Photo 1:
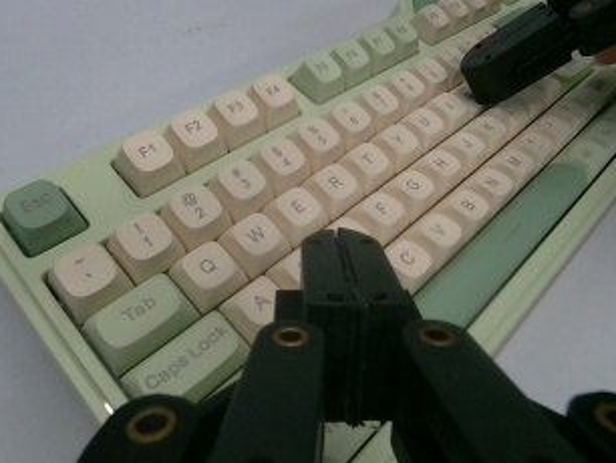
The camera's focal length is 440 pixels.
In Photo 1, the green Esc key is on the left.
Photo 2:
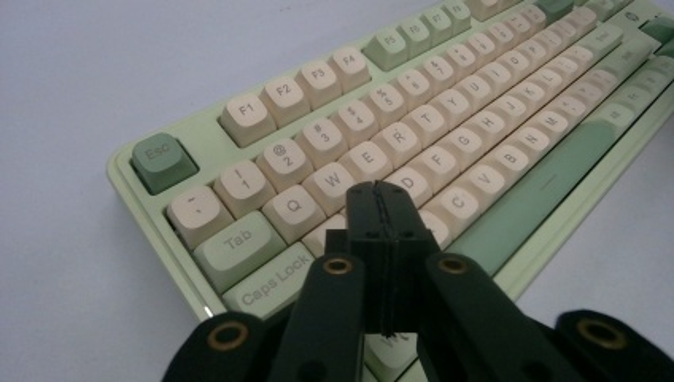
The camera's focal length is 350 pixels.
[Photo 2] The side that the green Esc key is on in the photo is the left.
